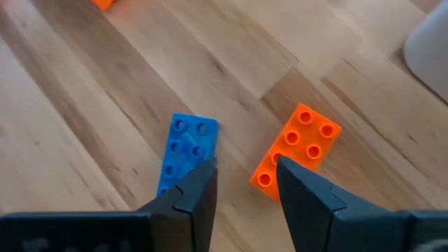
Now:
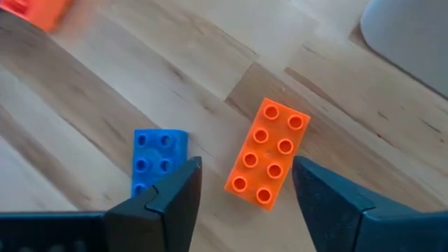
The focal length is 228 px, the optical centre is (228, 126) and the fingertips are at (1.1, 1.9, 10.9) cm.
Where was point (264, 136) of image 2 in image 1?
[295, 139]
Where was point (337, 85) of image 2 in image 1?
[371, 102]
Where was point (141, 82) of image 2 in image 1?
[183, 70]
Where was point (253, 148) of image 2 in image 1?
[283, 148]
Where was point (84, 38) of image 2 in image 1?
[136, 20]
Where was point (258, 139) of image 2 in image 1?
[289, 141]
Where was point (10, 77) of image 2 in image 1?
[65, 47]
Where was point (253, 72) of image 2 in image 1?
[291, 77]
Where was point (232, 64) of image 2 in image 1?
[272, 66]
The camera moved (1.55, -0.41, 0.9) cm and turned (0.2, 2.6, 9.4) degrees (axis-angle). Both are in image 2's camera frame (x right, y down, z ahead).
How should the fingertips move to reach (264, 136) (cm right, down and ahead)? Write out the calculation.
In image 1: (295, 139)
Lens distortion: small
Corrected for the turn = (295, 139) rotated by (-0.2, -2.6, -9.4) degrees = (285, 129)
Shift in x = 285 - 264 = 21 px
Pixels from centre = 285 - 228 = 57 px
Depth = (focal length * move right - pixels from centre * move ahead) / shift = (228 * 1.55 - 57 * 0.9) / 21 = (353.4 - 51.3) / 21 = 302.1 / 21 = 14.4 cm
Right of the camera = (x - centre x) * depth / focal length = (264 - 228) * 14.4 / 228 = 2.3 cm
Down from the camera = (y - centre y) * depth / focal length = (136 - 126) * 14.4 / 228 = 0.6 cm
Offset = (right, down, depth) - fingertips = (2.3, 0.6, 14.4) - (1.1, 1.9, 10.9) = (1.2, -1.3, 3.5) cm
Between the fingers? no
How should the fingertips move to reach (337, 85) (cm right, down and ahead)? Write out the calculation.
In image 1: (371, 102)
Lens distortion: small, but there's too little parallax to triangulate reliably
Depth by eye ~ 16.1 cm
Right of the camera = (x - centre x) * depth / focal length = (337 - 228) * 16.1 / 228 = 7.7 cm
Down from the camera = (y - centre y) * depth / focal length = (85 - 126) * 16.1 / 228 = -2.9 cm
Offset = (right, down, depth) - fingertips = (7.7, -2.9, 16.1) - (1.1, 1.9, 10.9) = (6.6, -4.8, 5.2) cm
Between the fingers? no
